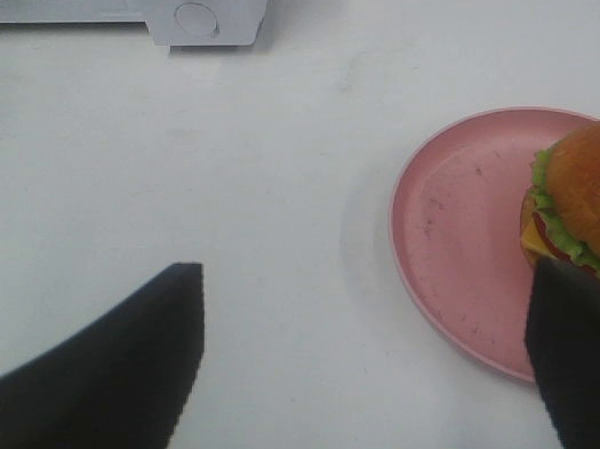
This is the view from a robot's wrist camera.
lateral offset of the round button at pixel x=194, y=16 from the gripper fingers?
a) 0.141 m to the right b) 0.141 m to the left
b
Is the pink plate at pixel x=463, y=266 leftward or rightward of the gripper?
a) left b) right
b
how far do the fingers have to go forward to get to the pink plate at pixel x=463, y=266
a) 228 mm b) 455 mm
a
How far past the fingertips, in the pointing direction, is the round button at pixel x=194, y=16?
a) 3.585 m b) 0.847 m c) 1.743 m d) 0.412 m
d
